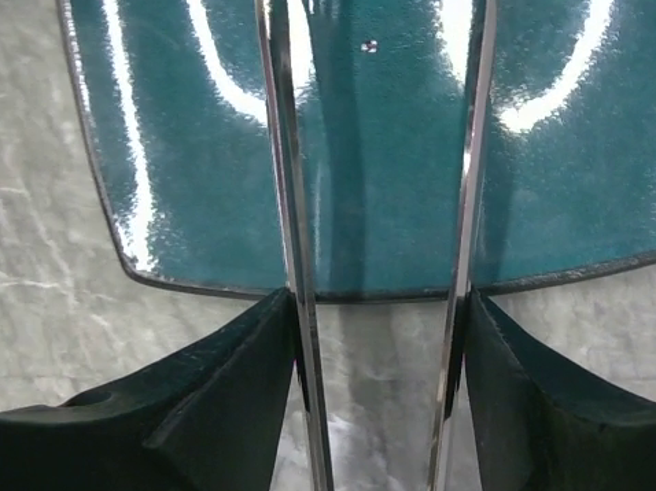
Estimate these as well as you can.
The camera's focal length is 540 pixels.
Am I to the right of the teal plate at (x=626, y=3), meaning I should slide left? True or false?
False.
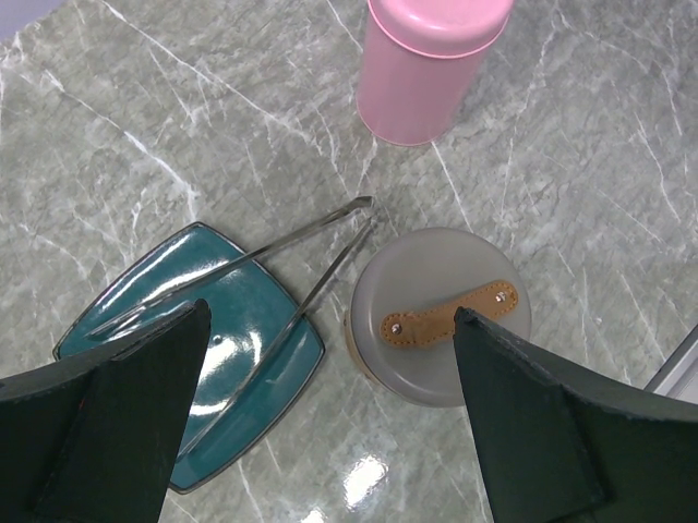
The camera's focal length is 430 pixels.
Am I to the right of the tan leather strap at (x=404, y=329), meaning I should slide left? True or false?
False.
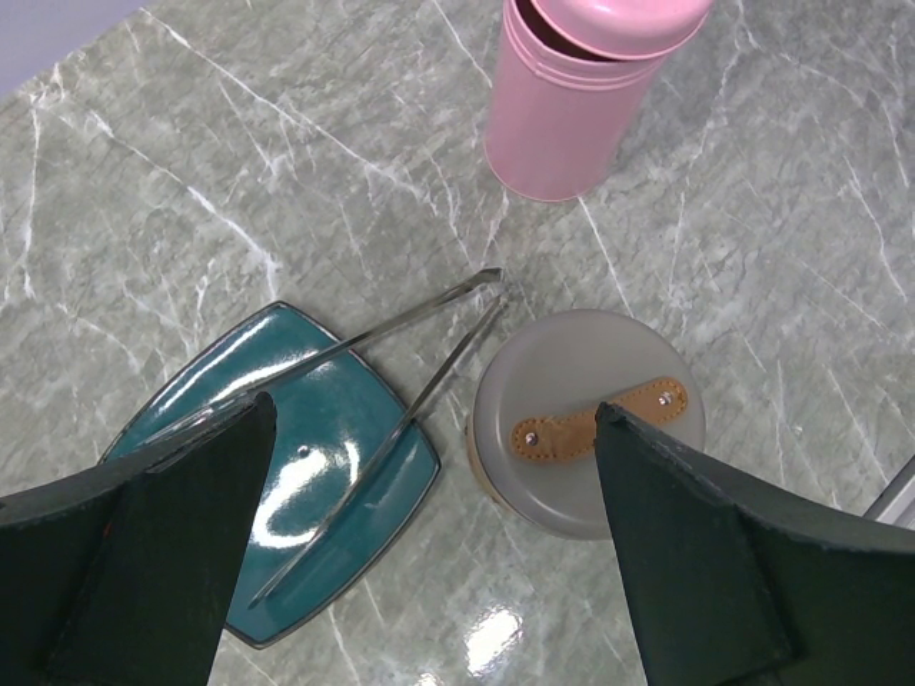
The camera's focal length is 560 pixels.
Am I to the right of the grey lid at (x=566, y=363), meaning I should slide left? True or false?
False.
